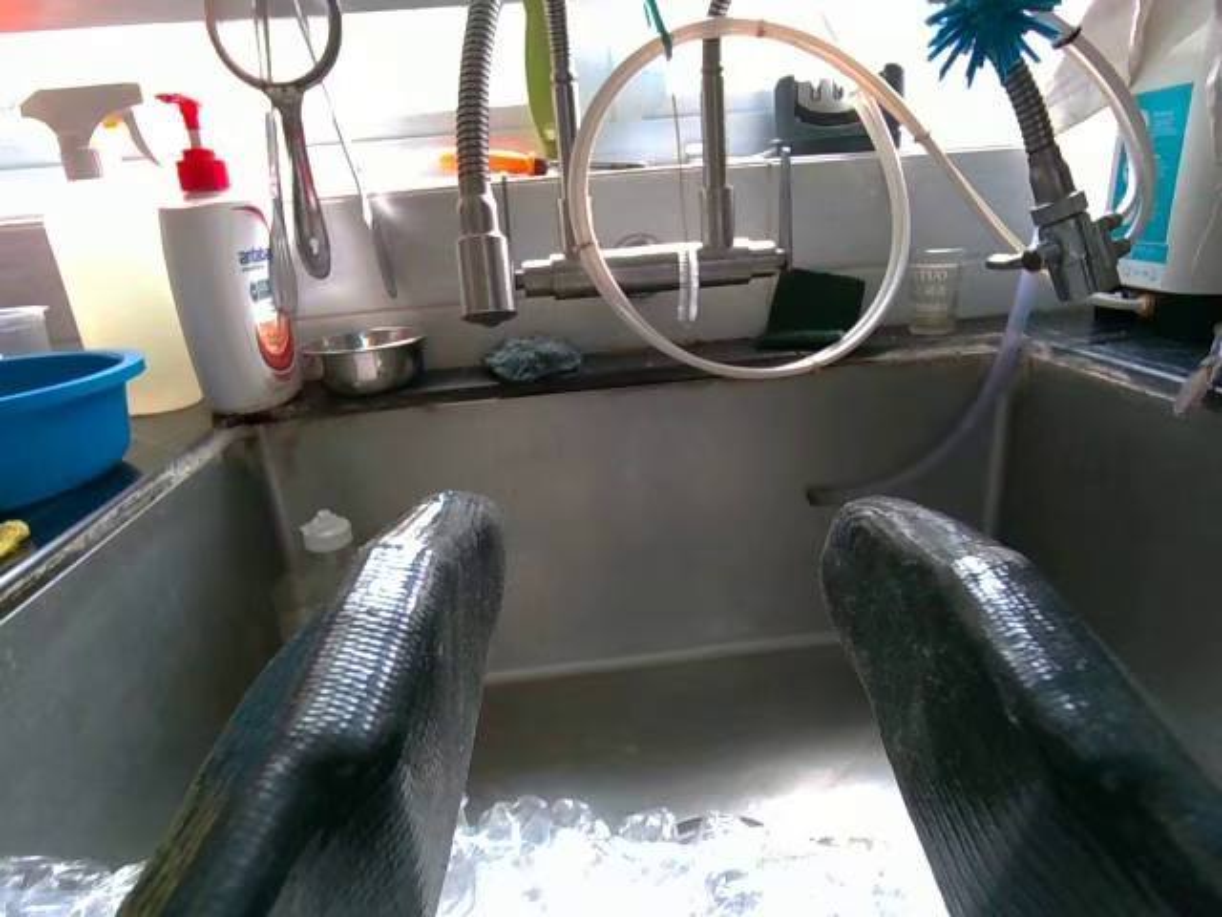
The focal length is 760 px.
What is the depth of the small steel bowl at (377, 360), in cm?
50.7
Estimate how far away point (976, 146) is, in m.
0.552
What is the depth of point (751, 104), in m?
0.579
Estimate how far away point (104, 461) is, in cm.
39.1
